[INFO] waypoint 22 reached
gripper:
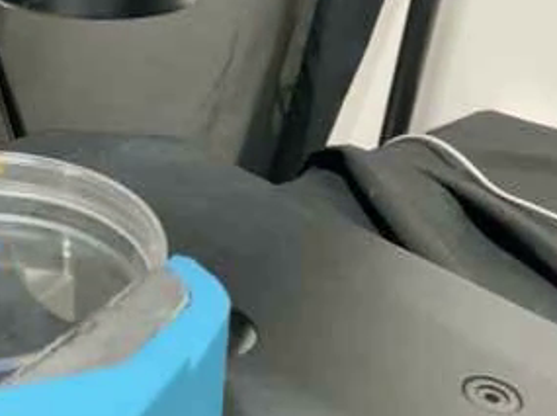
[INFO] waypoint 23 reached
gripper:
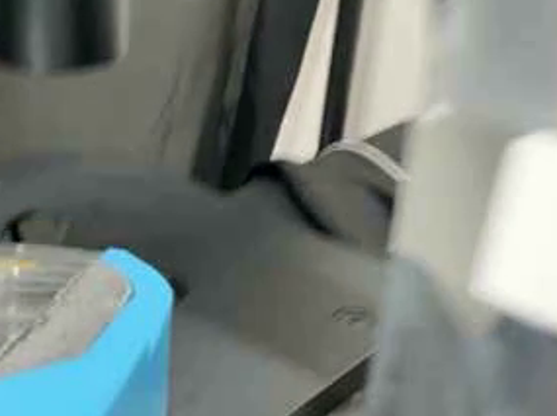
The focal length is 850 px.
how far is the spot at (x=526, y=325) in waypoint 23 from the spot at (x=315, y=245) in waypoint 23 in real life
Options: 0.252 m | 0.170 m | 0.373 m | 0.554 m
0.170 m
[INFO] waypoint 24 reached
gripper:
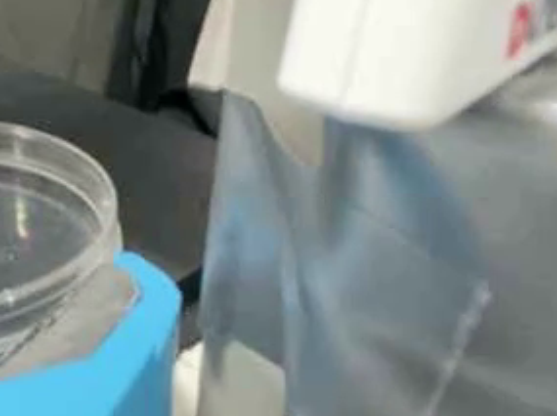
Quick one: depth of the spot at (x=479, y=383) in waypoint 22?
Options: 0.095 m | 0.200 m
0.200 m
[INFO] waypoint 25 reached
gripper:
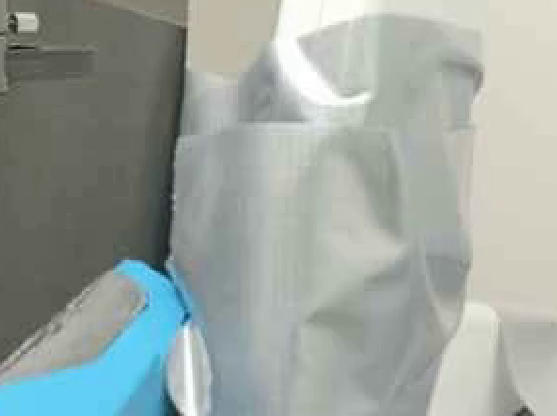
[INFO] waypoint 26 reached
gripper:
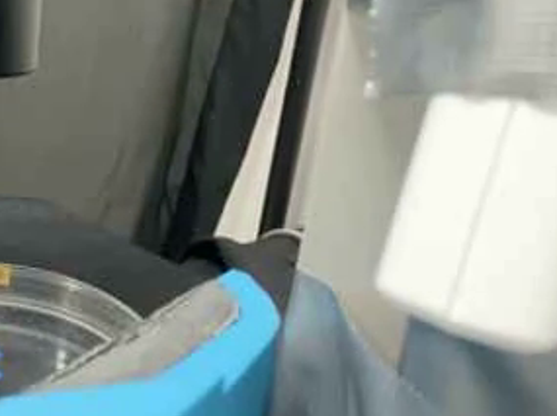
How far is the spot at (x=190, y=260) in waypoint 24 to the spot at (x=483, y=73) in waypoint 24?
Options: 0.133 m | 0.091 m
0.133 m
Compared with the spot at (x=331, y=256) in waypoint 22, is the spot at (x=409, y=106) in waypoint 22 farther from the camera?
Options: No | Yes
Yes
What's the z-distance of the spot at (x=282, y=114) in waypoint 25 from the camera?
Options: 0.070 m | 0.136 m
0.136 m
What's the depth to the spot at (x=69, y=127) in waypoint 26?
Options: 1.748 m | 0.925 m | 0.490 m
0.925 m
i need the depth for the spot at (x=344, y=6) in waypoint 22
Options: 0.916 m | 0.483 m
0.916 m
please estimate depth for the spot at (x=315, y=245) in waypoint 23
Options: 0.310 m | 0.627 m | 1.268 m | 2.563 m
0.310 m
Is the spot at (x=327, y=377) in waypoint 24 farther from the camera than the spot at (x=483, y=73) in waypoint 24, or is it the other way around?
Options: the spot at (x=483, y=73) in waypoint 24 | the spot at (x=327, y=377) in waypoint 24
the spot at (x=327, y=377) in waypoint 24
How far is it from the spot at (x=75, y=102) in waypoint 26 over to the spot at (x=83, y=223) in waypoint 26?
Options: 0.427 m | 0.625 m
0.625 m
